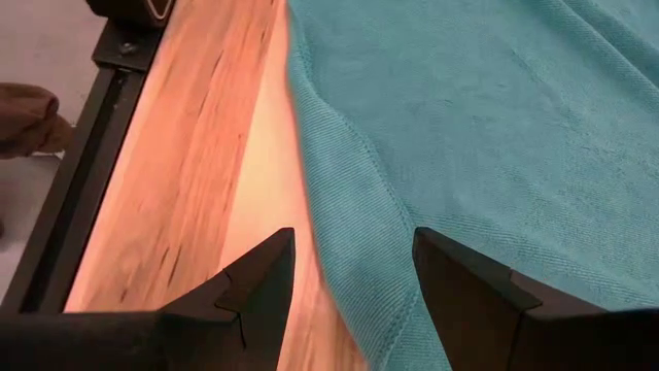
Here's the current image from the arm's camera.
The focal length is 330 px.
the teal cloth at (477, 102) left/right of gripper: right
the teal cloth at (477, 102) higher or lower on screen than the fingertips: higher
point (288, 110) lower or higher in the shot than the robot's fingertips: higher
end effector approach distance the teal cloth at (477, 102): 9 cm
